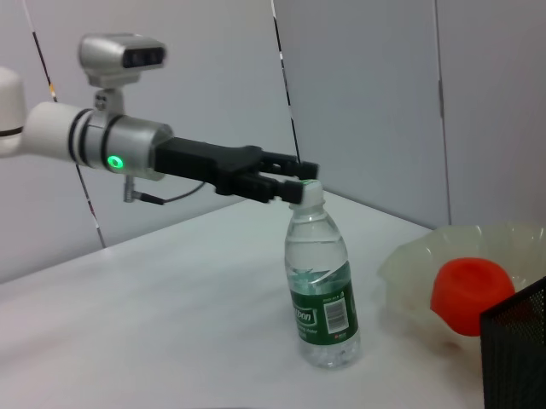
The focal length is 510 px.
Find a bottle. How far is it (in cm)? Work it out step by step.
Position in the image: (316, 250)
Edge pixels: (304, 182), (333, 368)
Size in pixels = sqrt((333 - 304)^2 + (368 - 182)^2) = 188 px
True size: about 18.2 cm
Distance from the camera = focal length * true size / size in pixels = 510 * 18.2 / 188 = 49.4 cm
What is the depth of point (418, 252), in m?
0.583
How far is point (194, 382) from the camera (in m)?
0.515
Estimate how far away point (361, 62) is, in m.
0.770
